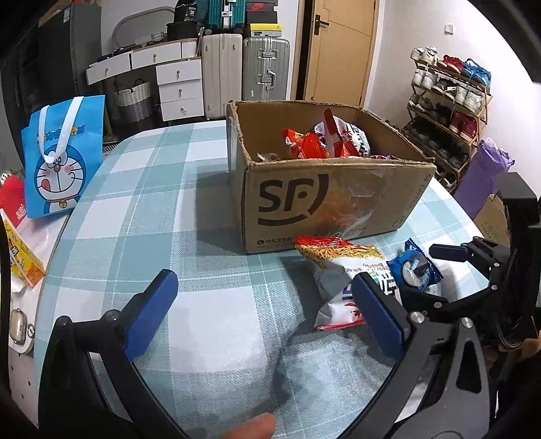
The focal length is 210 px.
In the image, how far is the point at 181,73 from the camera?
1194 mm

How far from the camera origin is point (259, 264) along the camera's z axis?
19.4 cm

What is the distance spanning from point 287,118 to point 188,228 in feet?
0.610

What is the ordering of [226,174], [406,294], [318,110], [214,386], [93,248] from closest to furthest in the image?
[214,386] → [406,294] → [93,248] → [318,110] → [226,174]

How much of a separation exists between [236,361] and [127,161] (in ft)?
1.213

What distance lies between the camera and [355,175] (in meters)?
0.146

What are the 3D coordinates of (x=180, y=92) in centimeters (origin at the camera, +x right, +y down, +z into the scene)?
(-63.4, -89.7, 130.1)

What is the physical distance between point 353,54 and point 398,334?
247.9cm

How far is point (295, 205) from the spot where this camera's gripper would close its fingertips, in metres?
0.054

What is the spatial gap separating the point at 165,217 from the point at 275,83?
1.520 metres

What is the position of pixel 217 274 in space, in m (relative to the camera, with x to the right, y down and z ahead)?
(-0.043, 0.058, 0.184)

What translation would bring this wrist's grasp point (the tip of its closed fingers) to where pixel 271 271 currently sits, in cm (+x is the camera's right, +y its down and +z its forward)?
(0.7, 2.2, 5.8)

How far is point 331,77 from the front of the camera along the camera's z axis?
5.691ft

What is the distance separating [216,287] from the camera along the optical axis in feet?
0.569

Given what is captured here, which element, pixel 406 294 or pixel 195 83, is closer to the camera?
pixel 406 294

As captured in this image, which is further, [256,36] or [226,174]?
[256,36]

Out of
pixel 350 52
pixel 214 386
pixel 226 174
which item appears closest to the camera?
pixel 214 386

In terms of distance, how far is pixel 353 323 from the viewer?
0.125 meters

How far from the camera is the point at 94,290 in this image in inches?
5.87

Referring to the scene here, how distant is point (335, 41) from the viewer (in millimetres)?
1448

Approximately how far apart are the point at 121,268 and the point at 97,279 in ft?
0.111

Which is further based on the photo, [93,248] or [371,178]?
[93,248]

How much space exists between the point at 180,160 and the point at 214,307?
254mm

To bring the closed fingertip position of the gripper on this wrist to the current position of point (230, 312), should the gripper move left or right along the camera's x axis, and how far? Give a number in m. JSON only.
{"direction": "left", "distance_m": 0.028}

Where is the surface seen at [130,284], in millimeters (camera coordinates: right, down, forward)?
(-130, 72, 164)

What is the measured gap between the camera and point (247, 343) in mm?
139

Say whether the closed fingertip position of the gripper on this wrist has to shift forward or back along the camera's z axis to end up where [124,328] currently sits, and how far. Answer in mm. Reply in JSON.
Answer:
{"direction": "back", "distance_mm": 76}
